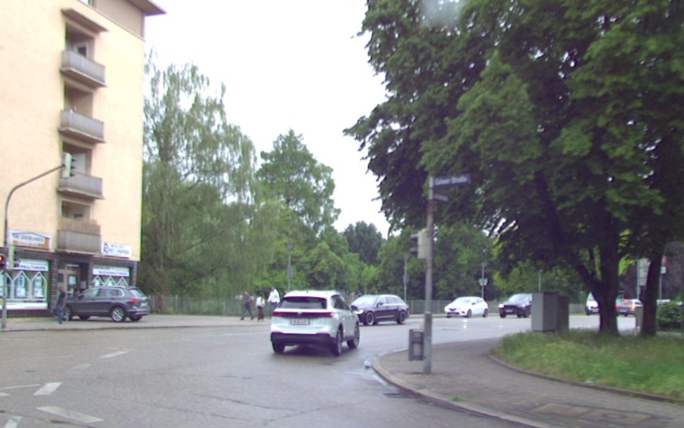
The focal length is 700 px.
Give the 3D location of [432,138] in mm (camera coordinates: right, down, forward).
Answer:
(2313, -1849, 18068)

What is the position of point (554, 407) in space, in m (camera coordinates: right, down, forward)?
(3.09, 2.73, 9.97)

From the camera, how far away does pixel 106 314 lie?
3156 cm

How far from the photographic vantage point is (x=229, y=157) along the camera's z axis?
53.0 metres

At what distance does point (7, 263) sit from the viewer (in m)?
27.2

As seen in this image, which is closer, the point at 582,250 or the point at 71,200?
the point at 582,250

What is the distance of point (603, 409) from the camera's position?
32.4 feet

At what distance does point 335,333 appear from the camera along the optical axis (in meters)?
17.4

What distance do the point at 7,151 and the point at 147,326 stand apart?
9.69 meters

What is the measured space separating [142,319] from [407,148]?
55.5ft

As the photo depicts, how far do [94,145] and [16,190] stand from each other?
577cm

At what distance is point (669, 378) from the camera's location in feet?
34.9

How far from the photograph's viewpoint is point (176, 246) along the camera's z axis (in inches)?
2001

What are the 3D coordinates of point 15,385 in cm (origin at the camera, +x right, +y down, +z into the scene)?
(-553, 282, 1159)

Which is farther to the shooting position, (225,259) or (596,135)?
(225,259)

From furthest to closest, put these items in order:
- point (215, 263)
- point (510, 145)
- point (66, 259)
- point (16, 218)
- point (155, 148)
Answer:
1. point (155, 148)
2. point (215, 263)
3. point (66, 259)
4. point (16, 218)
5. point (510, 145)

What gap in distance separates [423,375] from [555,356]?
2.59 metres

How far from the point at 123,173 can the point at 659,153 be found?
29215 mm

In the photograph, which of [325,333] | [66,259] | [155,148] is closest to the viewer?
[325,333]

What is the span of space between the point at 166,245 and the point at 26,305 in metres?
15.2

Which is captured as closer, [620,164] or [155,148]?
[620,164]

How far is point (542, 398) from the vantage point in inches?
420

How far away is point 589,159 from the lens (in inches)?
623
